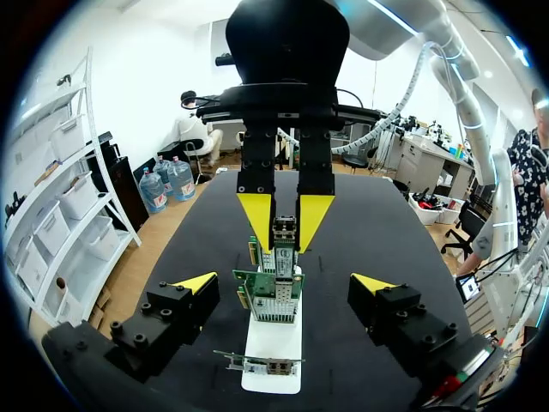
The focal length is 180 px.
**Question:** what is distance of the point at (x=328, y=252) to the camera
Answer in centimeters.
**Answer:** Roughly 36 centimeters.

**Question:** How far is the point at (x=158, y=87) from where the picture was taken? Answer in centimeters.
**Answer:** Roughly 159 centimeters.

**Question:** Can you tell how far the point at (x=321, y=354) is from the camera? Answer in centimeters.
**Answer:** Roughly 20 centimeters.

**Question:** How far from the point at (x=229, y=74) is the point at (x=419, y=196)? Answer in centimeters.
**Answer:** Roughly 324 centimeters.

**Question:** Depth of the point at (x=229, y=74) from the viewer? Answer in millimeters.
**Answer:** Roughly 2273 millimeters.

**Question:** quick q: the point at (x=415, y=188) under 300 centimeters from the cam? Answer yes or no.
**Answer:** Yes.

